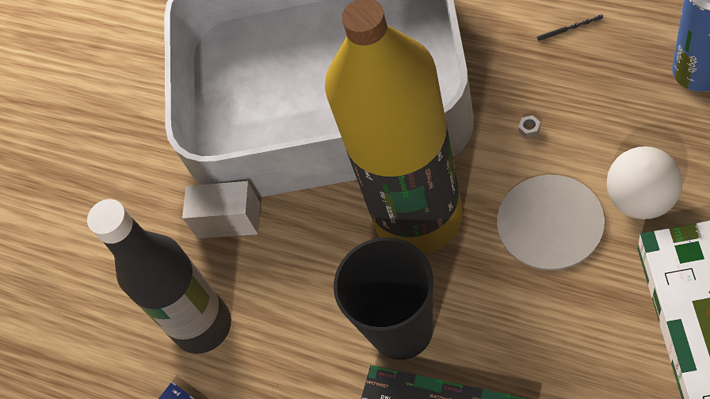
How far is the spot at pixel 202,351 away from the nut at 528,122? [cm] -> 39.2 centimeters
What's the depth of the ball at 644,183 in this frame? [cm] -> 86.3 centimeters
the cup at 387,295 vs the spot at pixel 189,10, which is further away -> The spot at pixel 189,10
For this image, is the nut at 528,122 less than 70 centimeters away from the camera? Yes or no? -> No
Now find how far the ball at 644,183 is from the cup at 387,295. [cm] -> 25.1 centimeters
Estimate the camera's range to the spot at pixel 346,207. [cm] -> 97.9 centimeters
